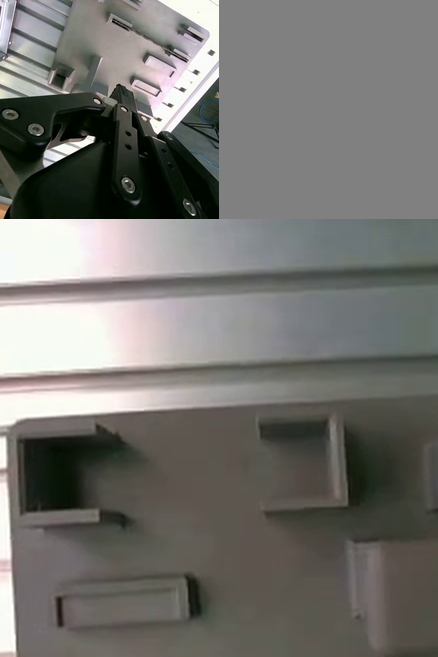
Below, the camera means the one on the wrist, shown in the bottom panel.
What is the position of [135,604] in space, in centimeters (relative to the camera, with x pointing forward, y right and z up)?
(32.5, -3.4, -6.8)

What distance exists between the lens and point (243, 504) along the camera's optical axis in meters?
0.336

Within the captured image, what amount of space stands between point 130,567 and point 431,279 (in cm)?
18.1

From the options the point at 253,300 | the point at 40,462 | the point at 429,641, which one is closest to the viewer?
the point at 429,641

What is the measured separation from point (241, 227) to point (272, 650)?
0.184 m

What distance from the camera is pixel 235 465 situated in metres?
0.338

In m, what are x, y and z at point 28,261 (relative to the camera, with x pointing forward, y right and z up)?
(0.364, -0.082, 0.076)

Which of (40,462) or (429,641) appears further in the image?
(40,462)

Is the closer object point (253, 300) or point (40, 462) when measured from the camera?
point (40, 462)

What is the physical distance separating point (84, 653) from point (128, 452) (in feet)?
0.286

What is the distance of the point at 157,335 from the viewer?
0.354 metres

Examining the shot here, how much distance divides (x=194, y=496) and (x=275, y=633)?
6.7 centimetres

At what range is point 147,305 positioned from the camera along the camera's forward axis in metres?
0.356

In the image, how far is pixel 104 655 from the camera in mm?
332

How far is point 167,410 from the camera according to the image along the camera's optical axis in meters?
0.345

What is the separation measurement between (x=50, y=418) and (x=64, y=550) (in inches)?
2.26

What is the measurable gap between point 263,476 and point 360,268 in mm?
102

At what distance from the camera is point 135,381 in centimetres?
35.3

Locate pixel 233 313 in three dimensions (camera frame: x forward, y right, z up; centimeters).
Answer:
(35.3, 0.7, 5.3)

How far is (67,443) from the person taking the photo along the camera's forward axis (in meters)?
0.329

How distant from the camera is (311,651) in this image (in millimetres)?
326

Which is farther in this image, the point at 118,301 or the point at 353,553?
the point at 118,301

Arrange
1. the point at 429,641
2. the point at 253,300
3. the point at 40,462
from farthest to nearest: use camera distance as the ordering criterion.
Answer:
the point at 253,300, the point at 40,462, the point at 429,641
